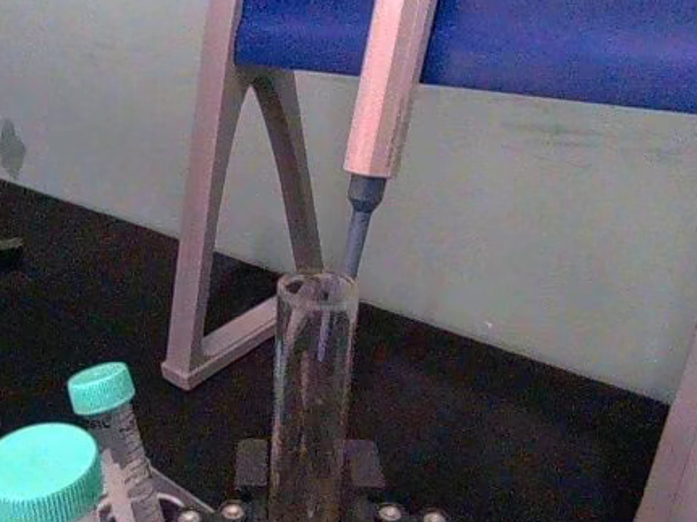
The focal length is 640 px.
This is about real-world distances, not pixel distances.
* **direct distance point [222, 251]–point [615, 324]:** 35 centimetres
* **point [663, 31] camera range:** 25 centimetres
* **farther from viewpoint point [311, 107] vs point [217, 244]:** point [217, 244]
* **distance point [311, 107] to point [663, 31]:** 30 centimetres
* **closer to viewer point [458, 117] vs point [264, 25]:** point [264, 25]
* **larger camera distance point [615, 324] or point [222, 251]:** point [222, 251]
